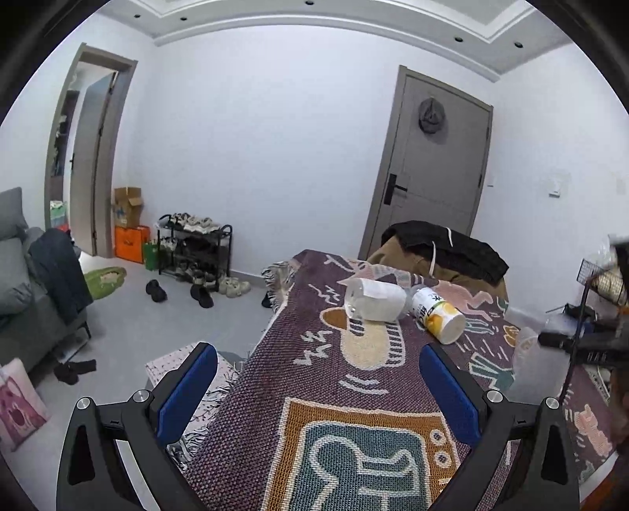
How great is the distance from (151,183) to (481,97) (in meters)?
3.06

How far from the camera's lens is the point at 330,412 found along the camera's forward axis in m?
0.22

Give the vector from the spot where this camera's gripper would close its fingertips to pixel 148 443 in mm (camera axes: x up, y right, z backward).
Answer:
(-12, -46, 89)

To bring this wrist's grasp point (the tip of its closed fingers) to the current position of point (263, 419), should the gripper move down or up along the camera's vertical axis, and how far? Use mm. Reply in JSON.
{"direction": "down", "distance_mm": 98}

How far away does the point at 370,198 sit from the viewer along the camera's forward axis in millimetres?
1729

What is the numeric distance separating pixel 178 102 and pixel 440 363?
2.46m

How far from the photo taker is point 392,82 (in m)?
1.37

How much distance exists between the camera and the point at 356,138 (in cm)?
157.2

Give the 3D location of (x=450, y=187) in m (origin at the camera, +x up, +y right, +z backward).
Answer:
(0.679, 1.056, -1.622)

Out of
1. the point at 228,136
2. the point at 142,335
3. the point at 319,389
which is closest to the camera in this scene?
the point at 319,389

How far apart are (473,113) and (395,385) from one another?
218.2 cm

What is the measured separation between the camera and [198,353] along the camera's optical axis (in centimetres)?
9.2

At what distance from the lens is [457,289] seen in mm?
578

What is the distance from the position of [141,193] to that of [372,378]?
2.52 m

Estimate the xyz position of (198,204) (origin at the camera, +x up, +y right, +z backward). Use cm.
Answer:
(58.4, -100.3, -182.1)

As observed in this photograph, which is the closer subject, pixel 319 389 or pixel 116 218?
pixel 319 389

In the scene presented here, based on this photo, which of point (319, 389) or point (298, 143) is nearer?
point (319, 389)

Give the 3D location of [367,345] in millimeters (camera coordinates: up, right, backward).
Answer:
(-106, 75, -341)

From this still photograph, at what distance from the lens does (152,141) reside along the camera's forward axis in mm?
1621

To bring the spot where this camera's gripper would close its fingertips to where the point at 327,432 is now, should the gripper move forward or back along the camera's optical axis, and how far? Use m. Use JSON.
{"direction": "forward", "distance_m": 0.062}

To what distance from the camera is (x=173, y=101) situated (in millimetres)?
1478

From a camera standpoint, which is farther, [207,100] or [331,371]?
[207,100]

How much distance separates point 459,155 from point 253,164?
163.1 cm

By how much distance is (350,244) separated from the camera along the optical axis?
186.6 cm

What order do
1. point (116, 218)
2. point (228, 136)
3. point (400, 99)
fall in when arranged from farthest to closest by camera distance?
point (116, 218), point (228, 136), point (400, 99)

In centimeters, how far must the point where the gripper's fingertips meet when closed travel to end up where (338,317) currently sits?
27.6

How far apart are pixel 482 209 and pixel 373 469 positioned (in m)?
2.02
